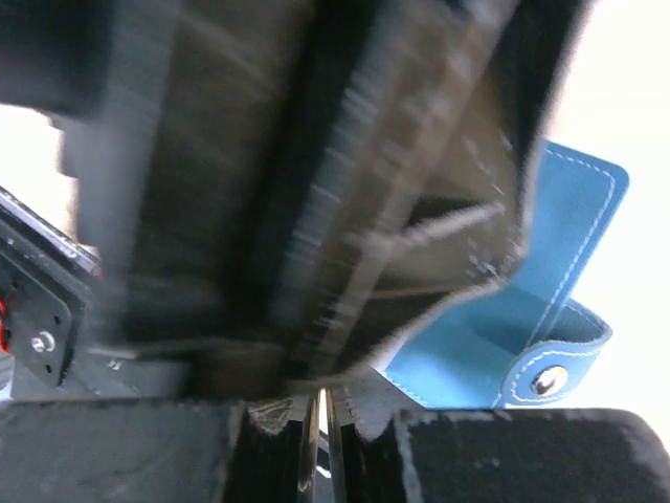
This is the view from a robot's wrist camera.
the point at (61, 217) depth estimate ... 26.6cm
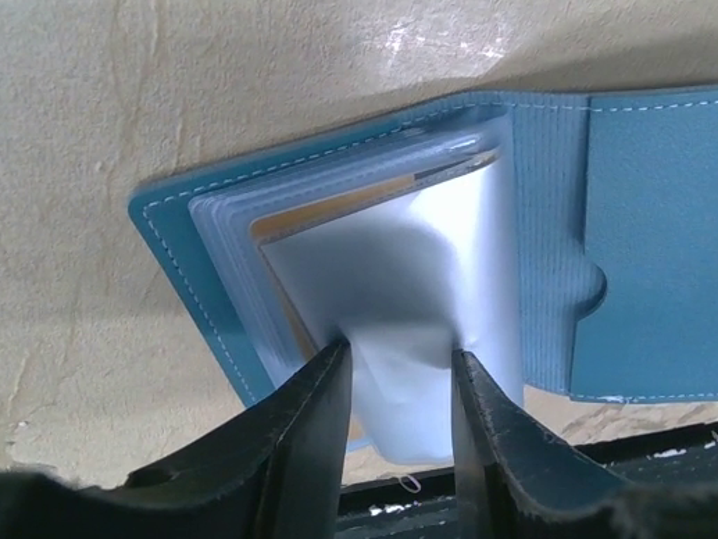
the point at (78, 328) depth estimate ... 15.1cm
